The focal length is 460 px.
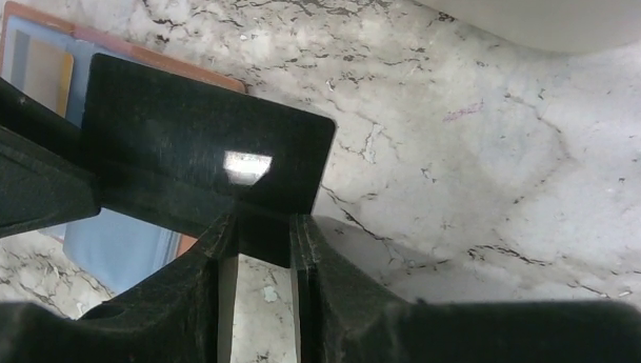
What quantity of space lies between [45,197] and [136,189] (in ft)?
0.120

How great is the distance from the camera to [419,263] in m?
0.137

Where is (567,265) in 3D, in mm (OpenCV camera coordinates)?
(62, 21, 120)

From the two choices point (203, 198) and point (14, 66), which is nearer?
point (203, 198)

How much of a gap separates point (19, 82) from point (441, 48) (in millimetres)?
195

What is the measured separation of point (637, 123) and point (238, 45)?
0.118 metres

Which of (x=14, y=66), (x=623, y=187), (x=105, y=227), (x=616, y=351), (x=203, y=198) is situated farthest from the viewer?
(x=14, y=66)

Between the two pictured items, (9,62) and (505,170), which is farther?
(9,62)

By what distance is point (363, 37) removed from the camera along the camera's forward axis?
0.137m

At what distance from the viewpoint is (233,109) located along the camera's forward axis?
15.3 centimetres

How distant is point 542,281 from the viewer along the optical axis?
0.123 m

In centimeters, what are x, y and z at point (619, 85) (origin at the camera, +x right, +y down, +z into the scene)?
(6.9, -2.2, 11.0)

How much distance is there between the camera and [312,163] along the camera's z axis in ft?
0.484

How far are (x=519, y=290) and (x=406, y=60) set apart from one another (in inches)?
2.75

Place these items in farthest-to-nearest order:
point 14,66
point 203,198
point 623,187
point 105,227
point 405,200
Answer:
point 14,66
point 105,227
point 203,198
point 405,200
point 623,187

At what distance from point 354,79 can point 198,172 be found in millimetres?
63

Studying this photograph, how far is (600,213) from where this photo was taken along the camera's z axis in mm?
115

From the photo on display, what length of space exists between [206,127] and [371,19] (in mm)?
65

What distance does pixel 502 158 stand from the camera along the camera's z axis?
12.4cm

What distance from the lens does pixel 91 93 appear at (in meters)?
0.167

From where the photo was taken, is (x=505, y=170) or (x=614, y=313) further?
(x=505, y=170)

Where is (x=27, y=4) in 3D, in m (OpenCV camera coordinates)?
(-0.146, -0.088, 0.213)

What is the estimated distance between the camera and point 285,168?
0.150m
